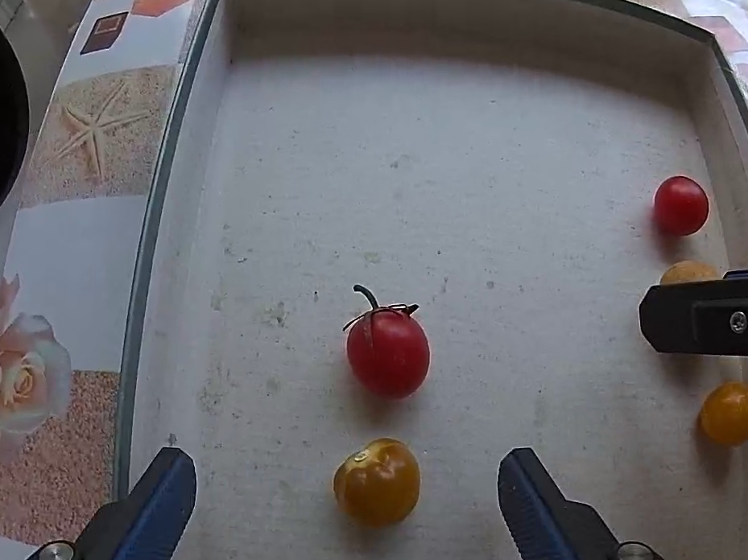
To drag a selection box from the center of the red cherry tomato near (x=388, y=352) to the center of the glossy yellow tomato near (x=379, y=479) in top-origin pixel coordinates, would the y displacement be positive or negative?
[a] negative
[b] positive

b

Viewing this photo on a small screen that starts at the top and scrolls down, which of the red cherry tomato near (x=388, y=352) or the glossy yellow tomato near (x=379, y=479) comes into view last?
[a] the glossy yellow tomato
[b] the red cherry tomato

a

